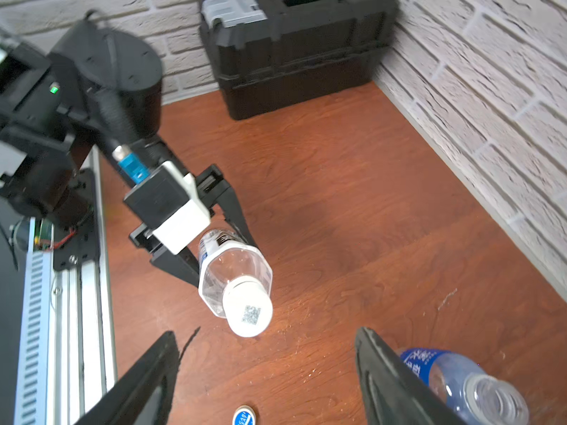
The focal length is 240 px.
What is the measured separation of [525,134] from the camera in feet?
1.404

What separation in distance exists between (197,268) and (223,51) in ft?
1.285

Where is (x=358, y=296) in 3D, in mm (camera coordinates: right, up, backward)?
(124, -131, -411)

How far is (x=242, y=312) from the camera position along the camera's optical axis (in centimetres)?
14.7

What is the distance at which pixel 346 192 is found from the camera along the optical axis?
50.1cm

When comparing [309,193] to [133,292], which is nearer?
[133,292]

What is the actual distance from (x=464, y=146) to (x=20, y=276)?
34.31 inches

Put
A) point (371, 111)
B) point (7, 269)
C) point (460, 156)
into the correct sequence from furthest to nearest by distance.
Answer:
point (371, 111), point (460, 156), point (7, 269)

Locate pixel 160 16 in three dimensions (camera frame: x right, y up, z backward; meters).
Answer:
(-0.269, 0.397, -0.496)

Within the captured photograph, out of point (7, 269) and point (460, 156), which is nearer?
point (7, 269)

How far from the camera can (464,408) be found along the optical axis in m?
0.203

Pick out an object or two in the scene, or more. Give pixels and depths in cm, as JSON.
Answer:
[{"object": "blue-labelled bottle", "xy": [456, 378], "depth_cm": 21.5}, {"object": "small white cap", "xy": [249, 312], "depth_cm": 14.8}]

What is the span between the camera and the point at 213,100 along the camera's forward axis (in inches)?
23.04

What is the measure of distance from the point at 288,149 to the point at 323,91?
18.6 centimetres

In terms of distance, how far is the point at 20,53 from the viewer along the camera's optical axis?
0.185 metres

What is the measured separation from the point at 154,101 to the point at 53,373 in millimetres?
412

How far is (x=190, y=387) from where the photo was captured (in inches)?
13.32

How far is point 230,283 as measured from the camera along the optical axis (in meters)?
0.158
